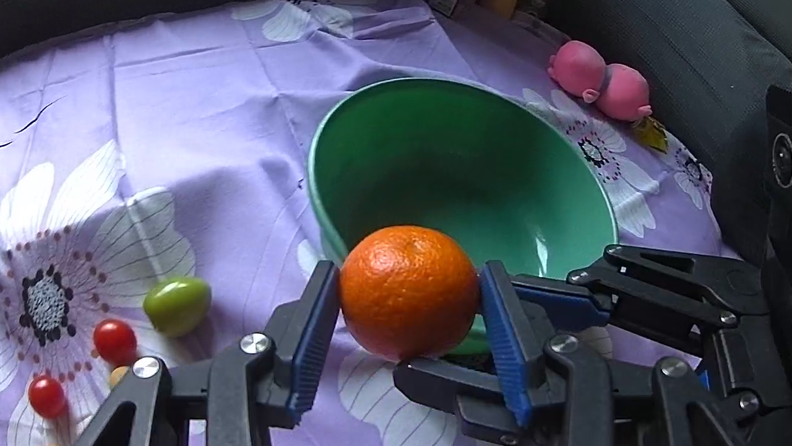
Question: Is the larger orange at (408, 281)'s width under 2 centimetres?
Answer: No

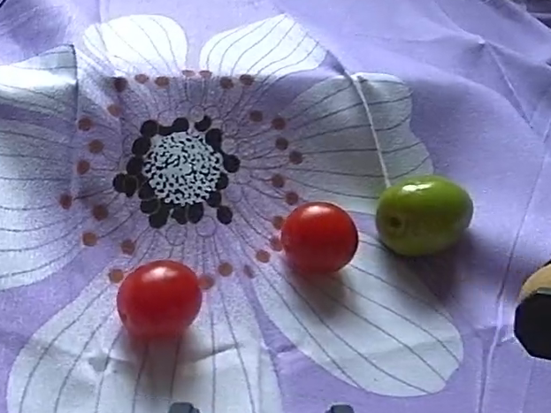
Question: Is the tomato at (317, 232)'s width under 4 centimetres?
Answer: Yes

